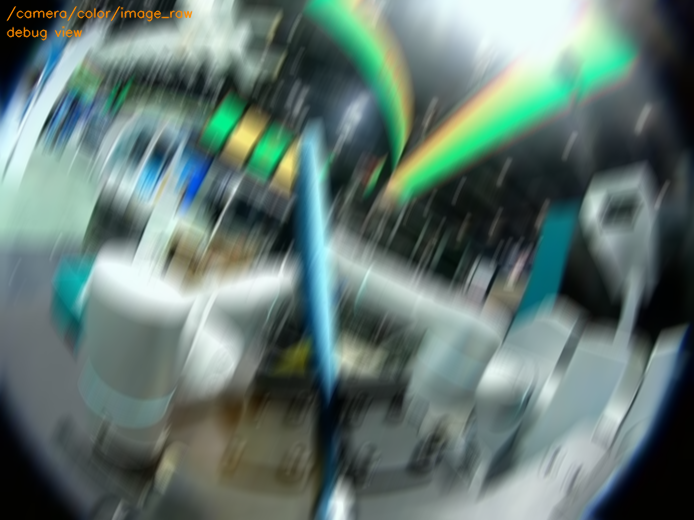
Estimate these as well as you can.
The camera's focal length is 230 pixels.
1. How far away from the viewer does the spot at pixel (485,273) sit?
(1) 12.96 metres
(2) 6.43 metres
2
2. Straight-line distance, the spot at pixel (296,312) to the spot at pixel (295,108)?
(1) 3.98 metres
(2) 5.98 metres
2
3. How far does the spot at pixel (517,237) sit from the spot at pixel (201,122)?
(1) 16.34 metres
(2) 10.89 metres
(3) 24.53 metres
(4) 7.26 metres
2
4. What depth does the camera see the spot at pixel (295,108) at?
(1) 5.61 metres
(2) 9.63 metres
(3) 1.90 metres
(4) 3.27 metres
1
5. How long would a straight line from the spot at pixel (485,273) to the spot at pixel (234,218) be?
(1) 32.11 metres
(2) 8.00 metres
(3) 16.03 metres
2
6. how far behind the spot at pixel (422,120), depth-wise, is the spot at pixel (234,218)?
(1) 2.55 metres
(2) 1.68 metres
2
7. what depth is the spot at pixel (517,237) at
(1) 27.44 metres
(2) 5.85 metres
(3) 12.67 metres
2
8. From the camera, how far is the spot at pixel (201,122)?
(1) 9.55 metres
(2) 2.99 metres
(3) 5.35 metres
3
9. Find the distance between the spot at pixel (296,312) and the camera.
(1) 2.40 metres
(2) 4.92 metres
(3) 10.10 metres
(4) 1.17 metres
1
